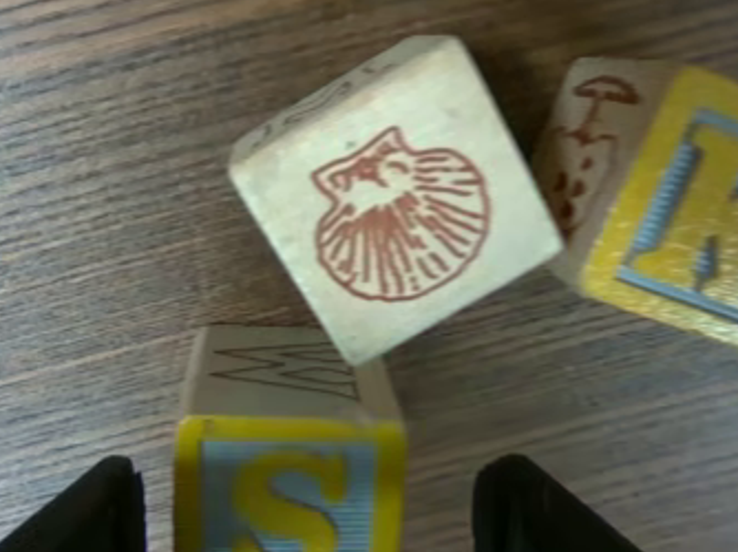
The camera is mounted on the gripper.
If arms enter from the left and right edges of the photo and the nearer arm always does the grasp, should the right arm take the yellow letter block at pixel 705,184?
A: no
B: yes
B
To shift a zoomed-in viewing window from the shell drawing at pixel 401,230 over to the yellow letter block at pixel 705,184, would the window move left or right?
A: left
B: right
B
